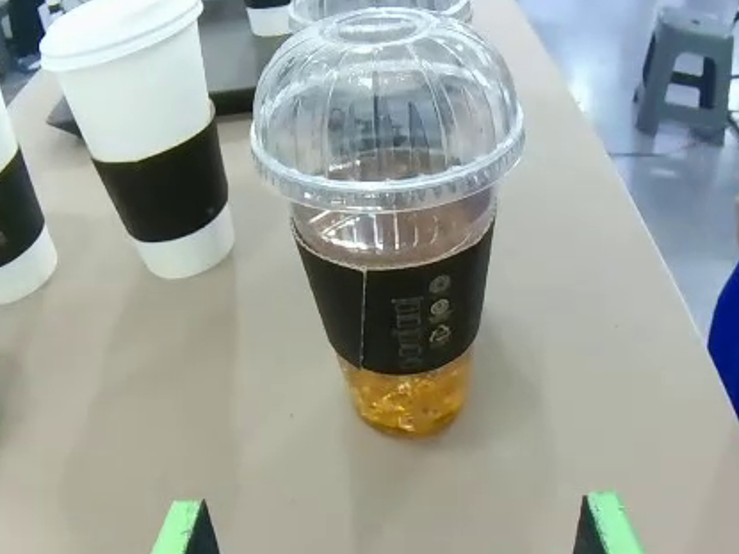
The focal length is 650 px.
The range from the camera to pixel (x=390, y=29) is 189 millimeters.
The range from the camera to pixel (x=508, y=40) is 619 millimeters.
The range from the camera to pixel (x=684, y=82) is 2153 millimeters.
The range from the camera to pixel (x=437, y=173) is 182 millimeters.
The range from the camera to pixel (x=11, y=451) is 303 millimeters.
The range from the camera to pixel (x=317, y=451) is 289 millimeters.
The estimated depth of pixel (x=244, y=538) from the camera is 258 millimeters.
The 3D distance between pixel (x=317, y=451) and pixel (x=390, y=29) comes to 187 millimeters.
